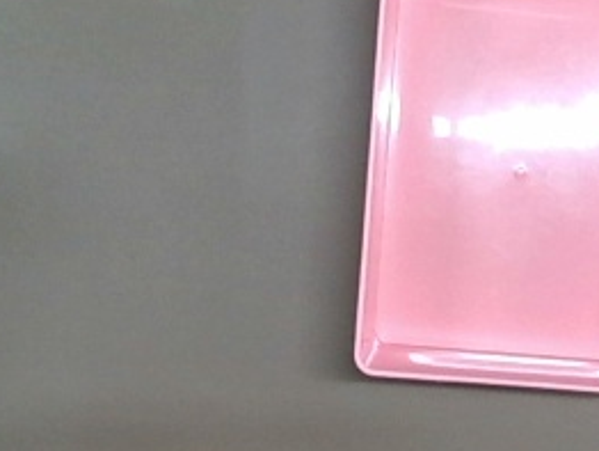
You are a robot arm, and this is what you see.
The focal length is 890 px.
Operator: Range to point x=522, y=262, in centimeters?
Robot: About 72.6cm.
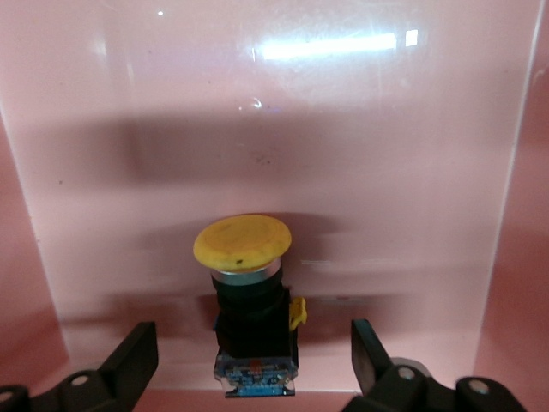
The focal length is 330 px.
Operator: Range to point x=519, y=341, in centimeters?
Robot: About 13.6cm.
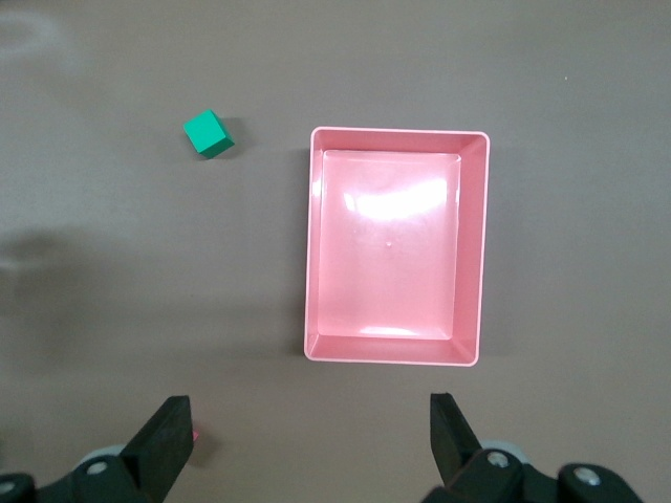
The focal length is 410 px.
Operator: Range to point x=622, y=365, in centimeters?
Robot: About 65.3cm.
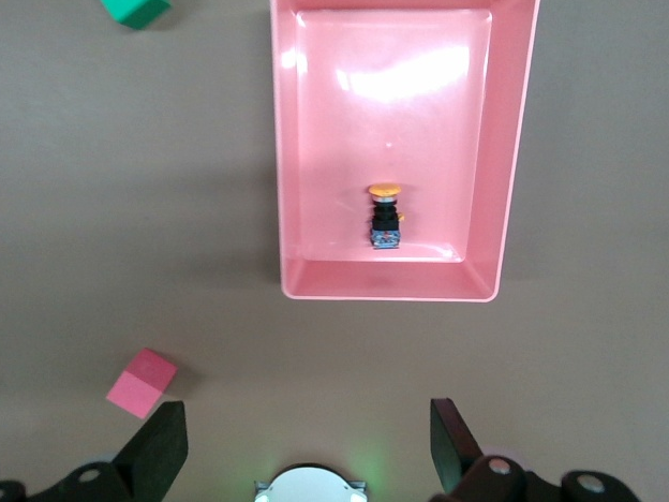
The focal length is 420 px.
Operator: Range to point x=12, y=476, in centimeters?
Robot: About 71.3cm.
